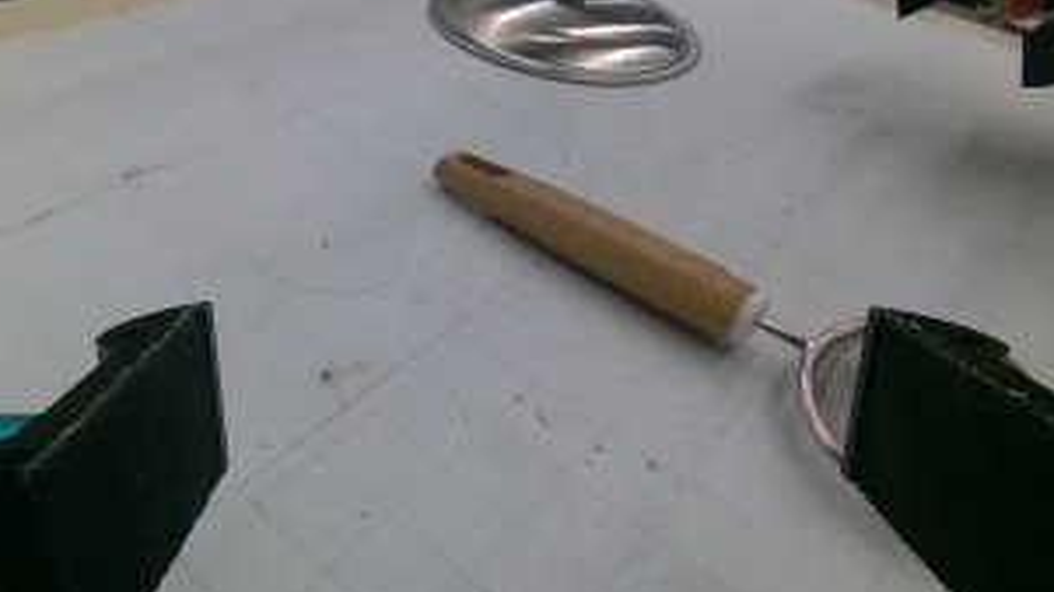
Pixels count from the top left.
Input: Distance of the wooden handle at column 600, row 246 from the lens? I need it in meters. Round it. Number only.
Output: 0.24
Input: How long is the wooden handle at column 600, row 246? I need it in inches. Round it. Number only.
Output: 5
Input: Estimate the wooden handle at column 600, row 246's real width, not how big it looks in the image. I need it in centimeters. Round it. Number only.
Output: 2
